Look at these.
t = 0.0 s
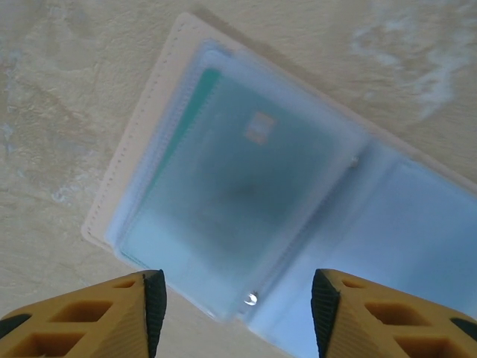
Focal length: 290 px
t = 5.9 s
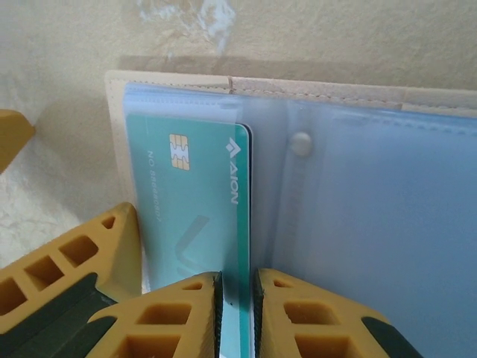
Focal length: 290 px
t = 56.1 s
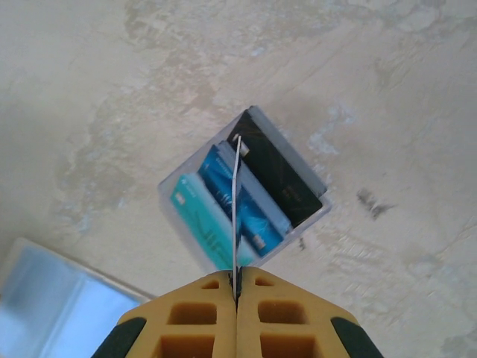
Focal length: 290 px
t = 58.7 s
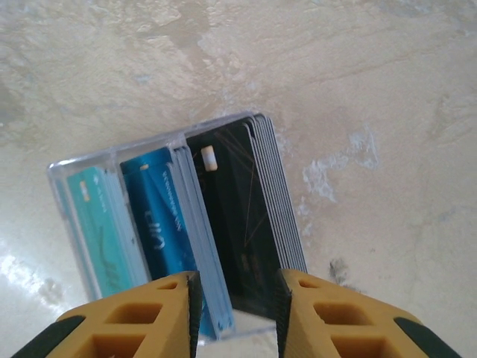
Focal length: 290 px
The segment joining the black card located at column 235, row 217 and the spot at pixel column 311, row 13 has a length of 0.15 m.
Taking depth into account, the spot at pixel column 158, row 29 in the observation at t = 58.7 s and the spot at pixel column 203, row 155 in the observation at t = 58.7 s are 0.10 m apart.
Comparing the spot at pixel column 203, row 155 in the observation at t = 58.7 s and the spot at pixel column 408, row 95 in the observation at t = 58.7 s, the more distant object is the spot at pixel column 408, row 95 in the observation at t = 58.7 s.
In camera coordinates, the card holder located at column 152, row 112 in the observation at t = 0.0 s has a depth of 0.12 m.
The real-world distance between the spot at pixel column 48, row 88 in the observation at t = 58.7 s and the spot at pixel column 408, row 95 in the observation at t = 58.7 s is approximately 0.24 m.
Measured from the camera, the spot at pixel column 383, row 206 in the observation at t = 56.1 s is 0.27 m away.
